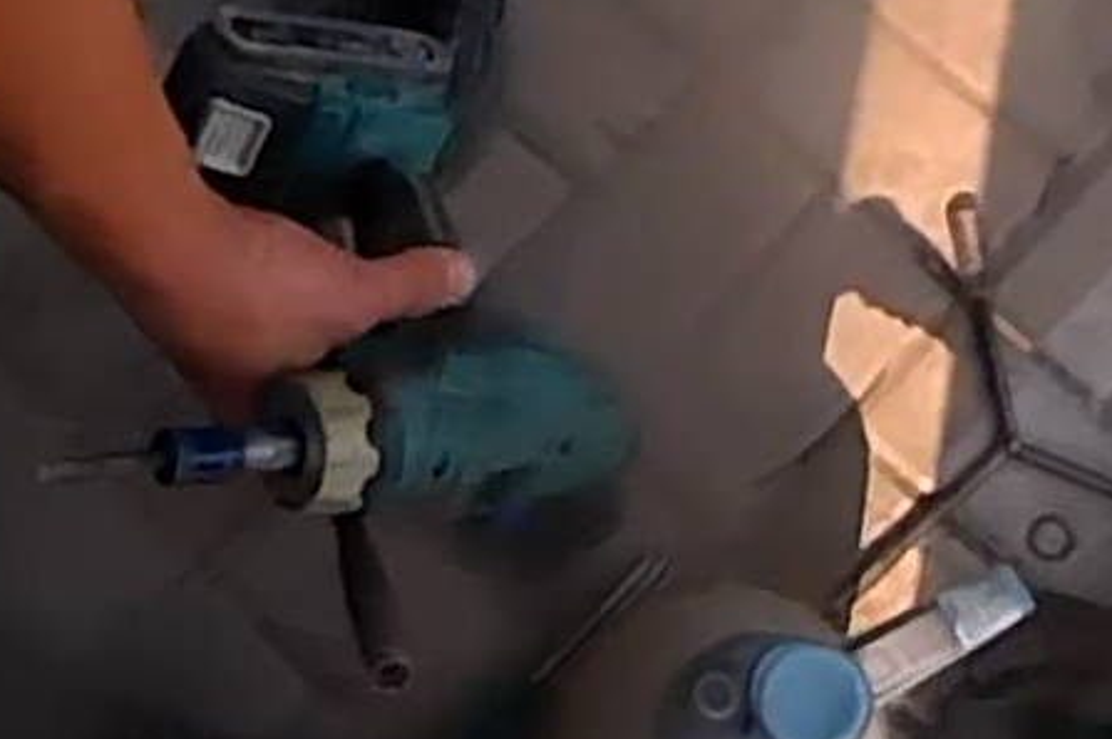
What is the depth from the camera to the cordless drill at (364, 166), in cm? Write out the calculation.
Opposite edges: (346, 20), (346, 512)
Actual span across the view ≈ 17.7 cm
Apparent span = 512 - 20 = 492 px
Focal length ≈ 1670 px
Depth = focal length · actual span / apparent span = 1670 · 17.7 / 492 = 60.1 cm
